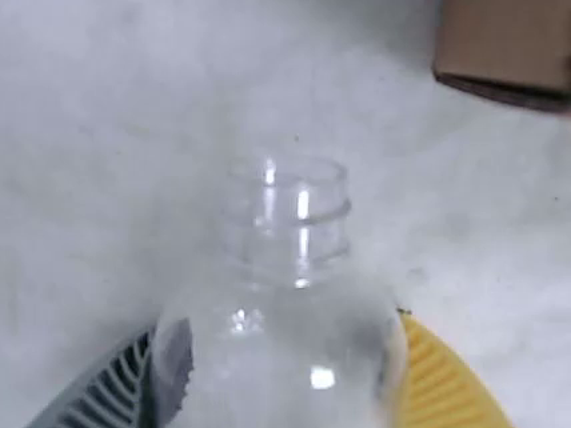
**Question:** Is the distance from the camera to the box @ (x=556, y=20) greater than the distance to the surface at (x=324, y=370)? Answer in JSON.
**Answer:** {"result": false}

**Question:** Find the depth of the surface at (x=451, y=94). Report lengths in centimetres. Answer in JSON.
**Answer:** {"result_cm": 11.4}

**Question:** Need depth of the surface at (x=255, y=210) from the camera. Report lengths in centimetres. Answer in JSON.
**Answer:** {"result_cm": 12.9}

